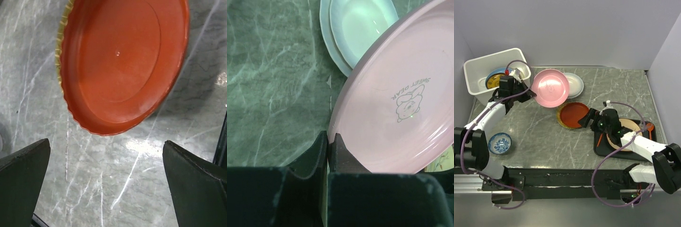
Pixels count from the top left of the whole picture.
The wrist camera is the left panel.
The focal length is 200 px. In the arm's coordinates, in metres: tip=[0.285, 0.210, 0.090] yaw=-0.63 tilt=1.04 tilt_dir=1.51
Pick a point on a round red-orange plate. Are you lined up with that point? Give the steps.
Round red-orange plate: at (123, 65)
Spot straight below the gripper: (159, 134)
Gap right in the picture ≈ -0.035 m
Gap up in the picture ≈ 0.073 m
Picture right, in the arm's axes = (cos(yaw), sin(yaw)) = (cos(-0.63), sin(-0.63)) = (0.808, -0.589)
Picture up, in the arm's axes = (-sin(yaw), cos(yaw)) = (0.589, 0.808)
Move = gap right * picture right + gap up * picture up = -0.035 * (0.808, -0.589) + 0.073 * (0.589, 0.808) = (0.015, 0.080) m
New position = tip + move = (0.285, 0.210) + (0.015, 0.080) = (0.300, 0.290) m
Length of the move = sqrt(0.015^2 + 0.080^2) = 0.081 m
Lined up (within 0.02 m)? 0.081 >= 0.02, so no
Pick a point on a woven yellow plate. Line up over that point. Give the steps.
Woven yellow plate: at (63, 76)
Spot straight below the gripper: (159, 134)
Gap right in the picture ≈ -0.119 m
Gap up in the picture ≈ 0.068 m
Picture right, in the arm's axes = (cos(yaw), sin(yaw)) = (cos(-0.63), sin(-0.63)) = (0.808, -0.589)
Picture up, in the arm's axes = (-sin(yaw), cos(yaw)) = (0.589, 0.808)
Move = gap right * picture right + gap up * picture up = -0.119 * (0.808, -0.589) + 0.068 * (0.589, 0.808) = (-0.056, 0.125) m
New position = tip + move = (0.285, 0.210) + (-0.056, 0.125) = (0.229, 0.335) m
Length of the move = sqrt((-0.056)^2 + 0.125^2) = 0.137 m
Lined up to begin with (within 0.02 m)? 0.137 >= 0.02, so no
